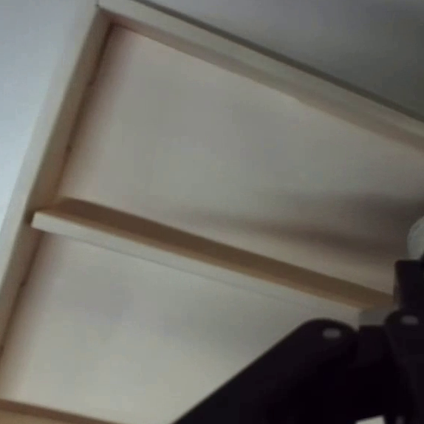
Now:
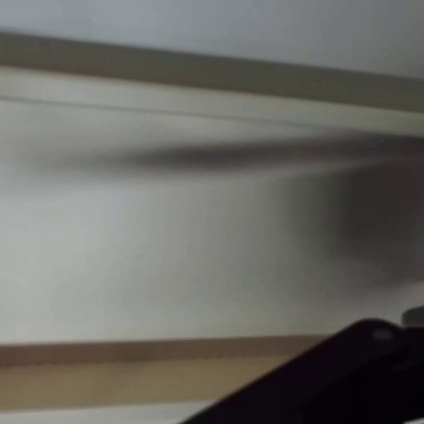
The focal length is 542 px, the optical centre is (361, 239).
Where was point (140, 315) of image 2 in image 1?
[192, 212]
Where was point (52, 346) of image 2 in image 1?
[127, 216]
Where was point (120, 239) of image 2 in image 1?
[197, 155]
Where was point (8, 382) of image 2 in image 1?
[96, 223]
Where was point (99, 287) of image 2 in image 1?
[172, 184]
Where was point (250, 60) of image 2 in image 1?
[311, 68]
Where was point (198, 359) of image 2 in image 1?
[219, 257]
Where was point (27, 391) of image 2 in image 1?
[108, 230]
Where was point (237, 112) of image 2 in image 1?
[301, 83]
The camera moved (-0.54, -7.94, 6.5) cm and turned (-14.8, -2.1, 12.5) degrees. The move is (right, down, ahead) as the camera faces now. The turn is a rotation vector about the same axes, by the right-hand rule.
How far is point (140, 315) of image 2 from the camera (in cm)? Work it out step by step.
Match in image 1: (192, 212)
Lens distortion: small
Corrected for the turn = (192, 212) rotated by (14.8, 2.1, -12.5) degrees = (190, 106)
Disparity in y = 106 - 315 = -209 px
Pixels from centre = 106 - 239 = -133 px
Depth = (focal length * move down - pixels from centre * move ahead) / disparity = (542 * (-7.94) - (-133) * 6.5) / (-209) = (-4303.48 - (-864.5)) / (-209) = -3438.98 / (-209) = 16.5 cm
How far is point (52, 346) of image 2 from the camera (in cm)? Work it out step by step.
Match in image 1: (127, 216)
Lens distortion: small
Corrected for the turn = (127, 216) rotated by (14.8, 2.1, -12.5) degrees = (128, 125)
Disparity in y = 125 - 346 = -221 px
Pixels from centre = 125 - 239 = -114 px
Depth = (focal length * move down - pixels from centre * move ahead) / disparity = (542 * (-7.94) - (-114) * 6.5) / (-221) = (-4303.48 - (-741)) / (-221) = -3562.48 / (-221) = 16.1 cm
